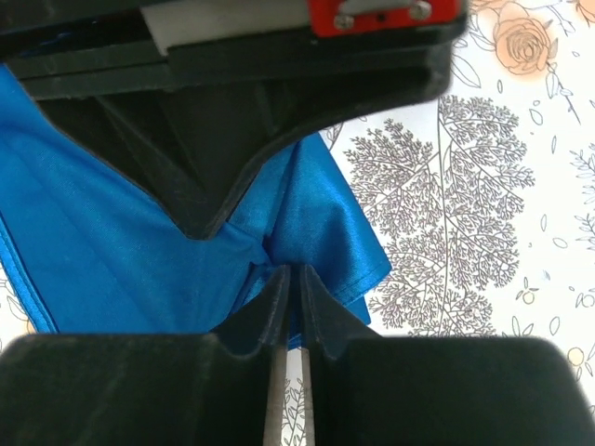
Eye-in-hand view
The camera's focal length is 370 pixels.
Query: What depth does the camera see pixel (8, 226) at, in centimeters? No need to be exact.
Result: 16 centimeters
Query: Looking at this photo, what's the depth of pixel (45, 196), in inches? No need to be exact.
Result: 6 inches
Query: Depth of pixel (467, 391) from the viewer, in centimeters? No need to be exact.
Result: 3 centimeters
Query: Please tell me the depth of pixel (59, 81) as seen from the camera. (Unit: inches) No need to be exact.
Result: 3 inches
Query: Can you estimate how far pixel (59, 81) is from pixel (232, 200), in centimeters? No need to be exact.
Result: 6 centimeters
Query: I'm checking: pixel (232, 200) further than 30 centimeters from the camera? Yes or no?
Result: no
